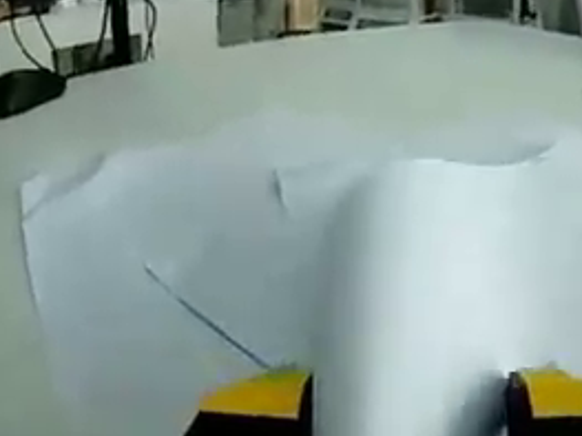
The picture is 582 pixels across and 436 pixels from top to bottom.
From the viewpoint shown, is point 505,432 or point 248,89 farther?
point 248,89

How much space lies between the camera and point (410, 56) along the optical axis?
546 mm

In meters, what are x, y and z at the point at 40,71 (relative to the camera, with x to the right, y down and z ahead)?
(-0.269, -0.136, 0.418)

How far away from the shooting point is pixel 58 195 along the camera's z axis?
236 mm

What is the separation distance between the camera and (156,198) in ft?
0.769

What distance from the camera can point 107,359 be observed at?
140mm

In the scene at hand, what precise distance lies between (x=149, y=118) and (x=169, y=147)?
0.072 metres

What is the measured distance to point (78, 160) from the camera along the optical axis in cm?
28.1

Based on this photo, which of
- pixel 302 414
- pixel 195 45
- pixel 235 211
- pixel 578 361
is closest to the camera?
pixel 302 414

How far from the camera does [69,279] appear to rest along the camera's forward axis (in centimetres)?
17.5

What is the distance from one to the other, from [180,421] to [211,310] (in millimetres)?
46

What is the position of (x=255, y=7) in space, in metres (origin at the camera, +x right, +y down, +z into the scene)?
(-0.479, -2.269, 4.771)

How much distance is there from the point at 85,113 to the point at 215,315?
0.288 metres

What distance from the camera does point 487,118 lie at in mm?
328

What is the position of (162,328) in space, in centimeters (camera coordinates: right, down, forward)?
(-4.5, 3.8, 15.2)

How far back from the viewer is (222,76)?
0.457 meters

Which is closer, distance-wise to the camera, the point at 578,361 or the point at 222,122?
the point at 578,361

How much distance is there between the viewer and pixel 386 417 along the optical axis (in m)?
0.097

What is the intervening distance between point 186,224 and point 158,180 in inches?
2.15

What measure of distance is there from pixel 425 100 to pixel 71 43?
174.7 centimetres

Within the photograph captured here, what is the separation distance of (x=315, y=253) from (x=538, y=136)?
0.207 meters

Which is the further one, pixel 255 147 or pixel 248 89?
pixel 248 89

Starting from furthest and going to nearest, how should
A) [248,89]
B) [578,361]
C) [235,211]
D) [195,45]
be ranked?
1. [195,45]
2. [248,89]
3. [235,211]
4. [578,361]
